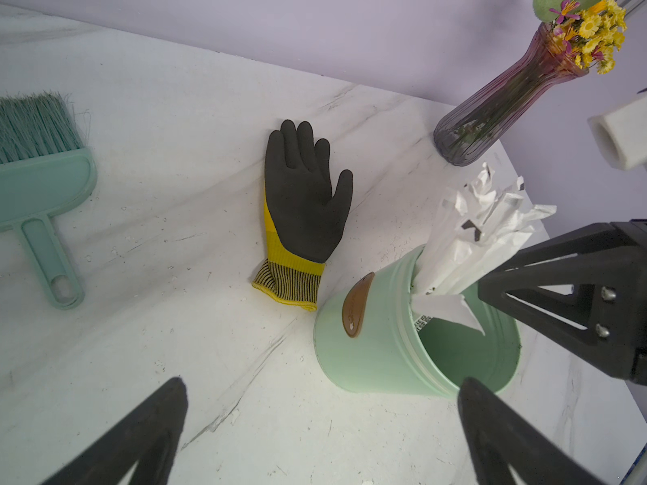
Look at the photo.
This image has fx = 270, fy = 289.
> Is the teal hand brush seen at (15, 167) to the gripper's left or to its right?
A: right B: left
B
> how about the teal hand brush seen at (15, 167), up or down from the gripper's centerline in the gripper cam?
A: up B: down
A
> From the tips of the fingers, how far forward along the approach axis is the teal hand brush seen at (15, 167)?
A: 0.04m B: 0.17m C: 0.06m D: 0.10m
B
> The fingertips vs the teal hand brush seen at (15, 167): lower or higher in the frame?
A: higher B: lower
B
